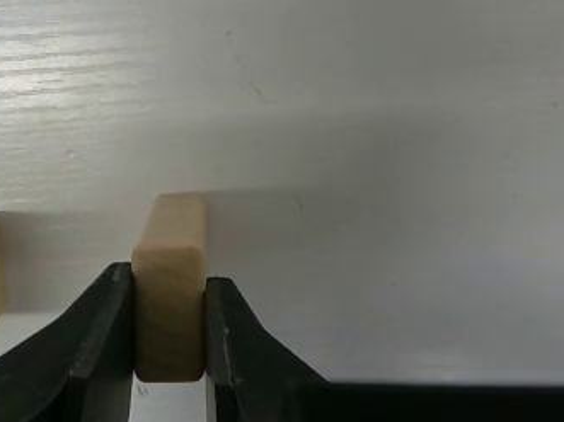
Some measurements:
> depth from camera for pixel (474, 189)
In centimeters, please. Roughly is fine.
20 centimeters.
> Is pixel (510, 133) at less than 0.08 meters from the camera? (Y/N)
N.
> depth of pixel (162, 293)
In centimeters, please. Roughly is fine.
13 centimeters.
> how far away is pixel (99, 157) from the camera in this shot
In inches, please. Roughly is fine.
7 inches.
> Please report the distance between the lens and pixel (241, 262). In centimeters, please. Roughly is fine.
20 centimeters.
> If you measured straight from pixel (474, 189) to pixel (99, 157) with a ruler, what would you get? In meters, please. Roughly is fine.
0.11 meters.
